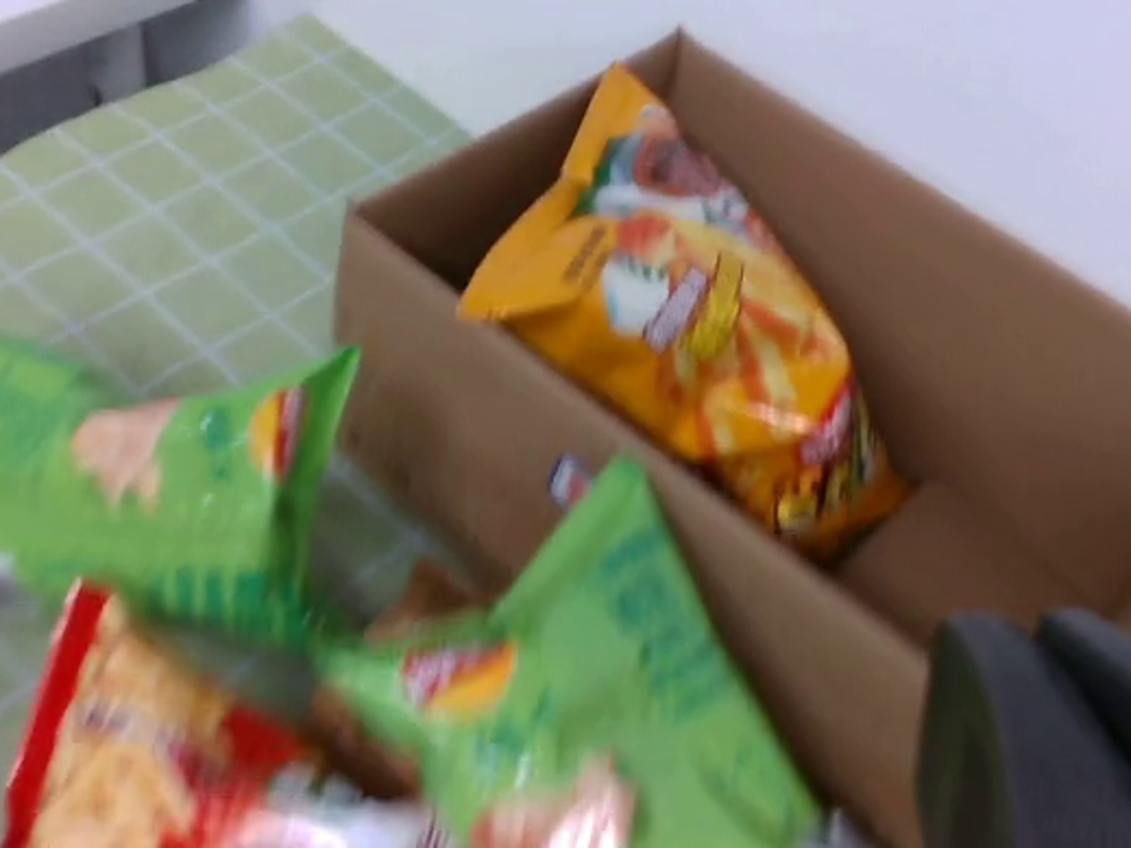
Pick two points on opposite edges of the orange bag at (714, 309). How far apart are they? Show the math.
Real size ≈ 15.9 cm
Opposite edges: (547, 194), (866, 415)
Size in the image = √((866 − 547)² + (415 − 194)²) = 388 px
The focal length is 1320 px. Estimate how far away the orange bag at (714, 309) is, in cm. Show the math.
Depth = focal length × real size ÷ size in the image = 1320 × 15.9 ÷ 388 = 54.1 cm
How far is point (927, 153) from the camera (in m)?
0.57
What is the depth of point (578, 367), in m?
0.51
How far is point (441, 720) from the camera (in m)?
0.38
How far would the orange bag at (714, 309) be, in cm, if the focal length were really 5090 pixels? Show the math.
Depth = focal length × real size ÷ size in the image = 5090 × 15.9 ÷ 388 = 208.6 cm
